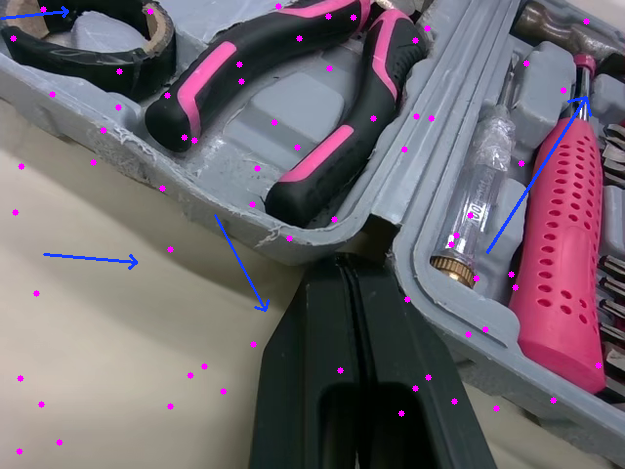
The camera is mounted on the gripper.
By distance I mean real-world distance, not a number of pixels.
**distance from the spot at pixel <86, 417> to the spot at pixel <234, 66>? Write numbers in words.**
nine centimetres

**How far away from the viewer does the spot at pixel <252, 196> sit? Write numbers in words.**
ten centimetres

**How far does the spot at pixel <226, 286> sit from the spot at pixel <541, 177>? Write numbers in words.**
eleven centimetres

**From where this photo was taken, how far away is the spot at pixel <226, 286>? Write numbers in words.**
nine centimetres

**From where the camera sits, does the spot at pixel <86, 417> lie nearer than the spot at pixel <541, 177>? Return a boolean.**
true

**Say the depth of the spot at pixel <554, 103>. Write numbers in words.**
fourteen centimetres

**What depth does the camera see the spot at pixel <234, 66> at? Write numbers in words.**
ten centimetres

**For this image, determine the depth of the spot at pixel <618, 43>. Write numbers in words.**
eighteen centimetres

